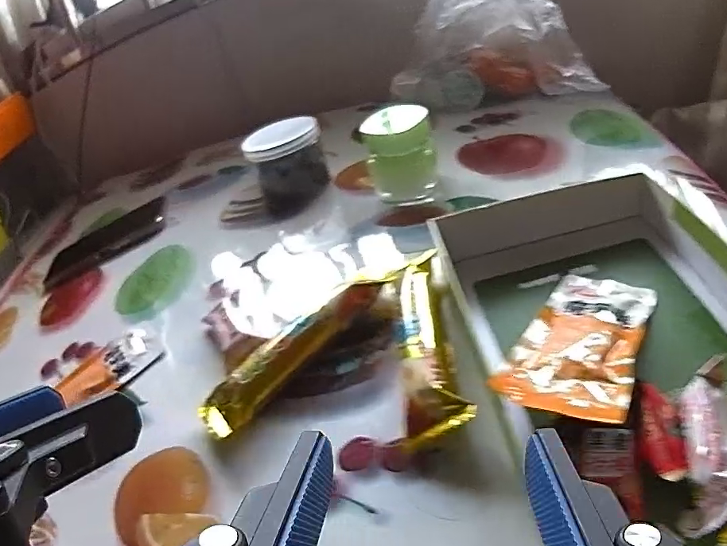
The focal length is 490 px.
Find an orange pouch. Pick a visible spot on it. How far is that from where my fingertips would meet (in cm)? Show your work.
Where the fingertips would meet: at (428, 449), depth: about 12.9 cm
Orange pouch: at (574, 358), depth: about 20.3 cm
Ahead = object depth - fingertip depth = 20.3 - 12.9 = 7.4 cm
Right of the fingertips: about 6.3 cm
Down from the fingertips: about -1.8 cm
Total distance = sqrt(ahead^2 + right^2 + down^2) = sqrt(7.4^2 + 6.3^2 + (-1.8)^2) = 9.9 cm
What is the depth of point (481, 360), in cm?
21.4
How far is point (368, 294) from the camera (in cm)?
27.9
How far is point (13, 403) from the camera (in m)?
0.128
